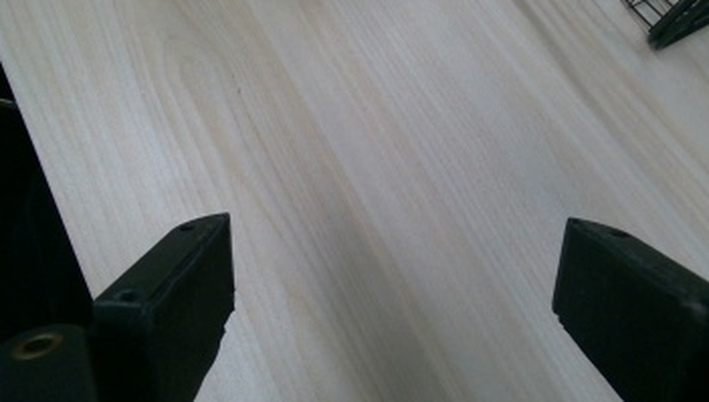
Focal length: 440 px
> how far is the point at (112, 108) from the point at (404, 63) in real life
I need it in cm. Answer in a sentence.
The point at (112, 108) lies at a distance from the point at (404, 63) of about 12.3 centimeters.
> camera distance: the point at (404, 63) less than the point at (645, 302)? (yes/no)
no
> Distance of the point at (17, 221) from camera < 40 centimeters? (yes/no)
yes
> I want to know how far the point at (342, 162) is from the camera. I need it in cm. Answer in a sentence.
The point at (342, 162) sits 17.3 centimeters from the camera.
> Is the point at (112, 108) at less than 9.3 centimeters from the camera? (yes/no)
no
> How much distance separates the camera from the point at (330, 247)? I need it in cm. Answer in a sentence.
From where the picture was taken, the point at (330, 247) is about 16.5 centimeters away.
